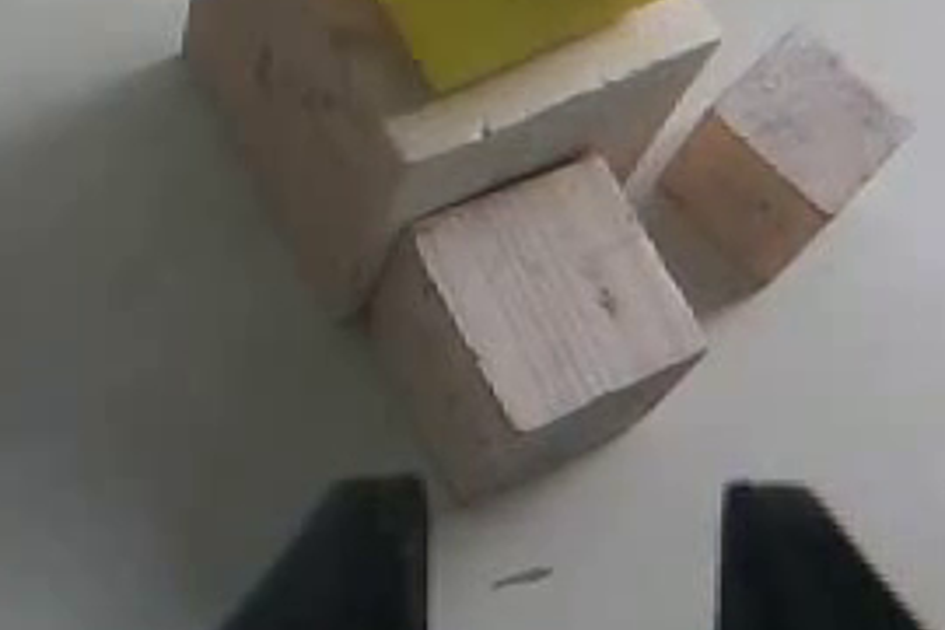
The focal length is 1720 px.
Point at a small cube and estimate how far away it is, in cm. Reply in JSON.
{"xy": [530, 316], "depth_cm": 35.8}
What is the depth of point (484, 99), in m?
0.34
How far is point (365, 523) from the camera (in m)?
0.11
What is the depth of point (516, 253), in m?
0.36
